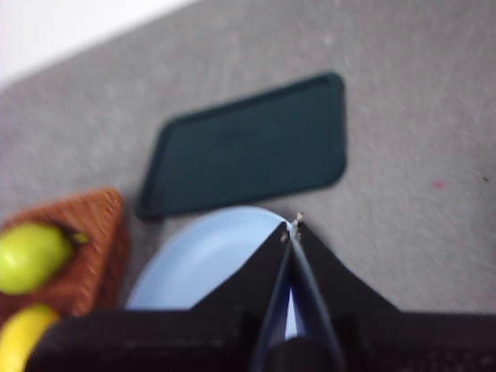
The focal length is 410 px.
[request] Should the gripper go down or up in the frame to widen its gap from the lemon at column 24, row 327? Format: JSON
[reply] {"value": "up"}
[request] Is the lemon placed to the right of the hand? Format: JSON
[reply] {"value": false}
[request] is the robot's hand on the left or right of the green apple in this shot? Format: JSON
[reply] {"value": "right"}
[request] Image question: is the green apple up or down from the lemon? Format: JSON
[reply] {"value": "up"}
